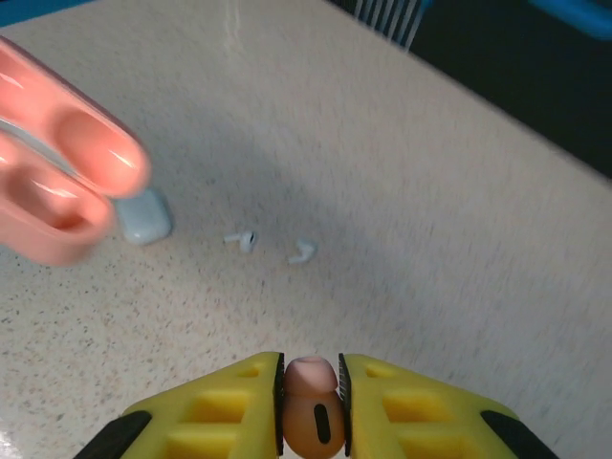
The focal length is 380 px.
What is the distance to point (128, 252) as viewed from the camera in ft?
1.190

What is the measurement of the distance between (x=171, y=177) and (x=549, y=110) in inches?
19.90

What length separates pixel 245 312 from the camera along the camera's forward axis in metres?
0.347

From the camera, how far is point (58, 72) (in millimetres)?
482

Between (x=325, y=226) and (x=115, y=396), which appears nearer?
(x=115, y=396)

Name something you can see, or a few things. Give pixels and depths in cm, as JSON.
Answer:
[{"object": "matching salmon-pink earbud", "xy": [313, 421], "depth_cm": 8.0}]

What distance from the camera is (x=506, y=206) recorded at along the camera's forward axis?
461 millimetres

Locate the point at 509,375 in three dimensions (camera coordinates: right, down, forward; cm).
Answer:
(19.0, 13.4, 34.9)

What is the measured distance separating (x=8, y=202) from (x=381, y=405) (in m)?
0.106

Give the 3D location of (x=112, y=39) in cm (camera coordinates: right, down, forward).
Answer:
(-27.9, -27.7, 53.0)

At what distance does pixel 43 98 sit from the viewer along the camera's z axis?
4.06 inches

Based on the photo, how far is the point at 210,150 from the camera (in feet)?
1.458

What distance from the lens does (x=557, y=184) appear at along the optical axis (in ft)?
1.620

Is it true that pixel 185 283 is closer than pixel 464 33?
Yes

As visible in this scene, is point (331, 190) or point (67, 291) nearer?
point (67, 291)

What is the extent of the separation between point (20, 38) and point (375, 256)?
0.557m

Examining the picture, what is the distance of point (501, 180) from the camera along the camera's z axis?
484 millimetres

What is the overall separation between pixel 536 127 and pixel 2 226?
617mm
